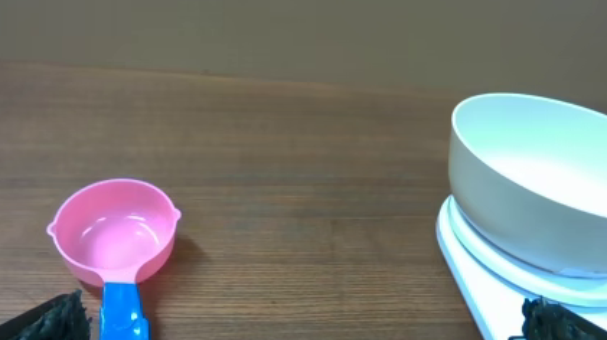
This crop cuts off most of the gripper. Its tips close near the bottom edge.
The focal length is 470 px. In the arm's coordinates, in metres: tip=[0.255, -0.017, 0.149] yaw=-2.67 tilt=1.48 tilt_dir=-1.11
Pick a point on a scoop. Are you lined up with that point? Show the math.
Scoop: at (117, 244)
Where the gripper would land, going straight down: below the image
Gap right in the image ≈ -0.119 m
Gap up in the image ≈ 0.178 m
Image right, in the arm's axes = (cos(yaw), sin(yaw)) = (cos(-2.67), sin(-2.67)) = (-0.891, -0.454)
Image up, in the arm's axes = (-sin(yaw), cos(yaw)) = (0.454, -0.891)
Move = gap right × image right + gap up × image up = -0.119 × (-0.891, -0.454) + 0.178 × (0.454, -0.891) = (0.187, -0.105) m
New position = tip + move = (0.255, -0.017) + (0.187, -0.105) = (0.442, -0.122) m
Length of the move = √(0.187² + (-0.105)²) = 0.214 m
Lined up (within 0.02 m)? 0.214 ≥ 0.02, so no
